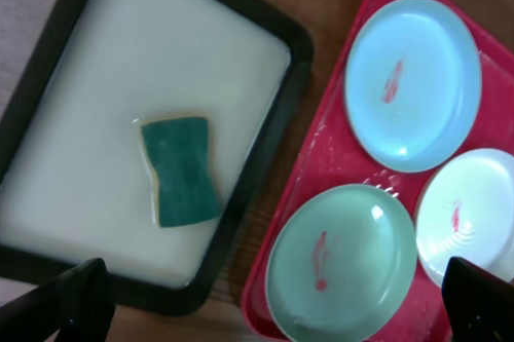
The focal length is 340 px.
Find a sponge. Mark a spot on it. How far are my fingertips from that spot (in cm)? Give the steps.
Where the fingertips would meet: at (274, 275), depth: about 9.5 cm
Sponge: at (173, 137), depth: about 28.2 cm
Forward = object depth - fingertip depth = 28.2 - 9.5 = 18.7 cm
Right of the fingertips: about -8.8 cm
Down from the fingertips: about -5.1 cm
Straight-line distance = sqrt(forward^2 + right^2 + down^2) = sqrt(18.7^2 + (-8.8)^2 + (-5.1)^2) = 21.3 cm
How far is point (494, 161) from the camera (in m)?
0.417
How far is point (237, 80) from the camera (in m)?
0.303
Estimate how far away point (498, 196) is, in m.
0.438
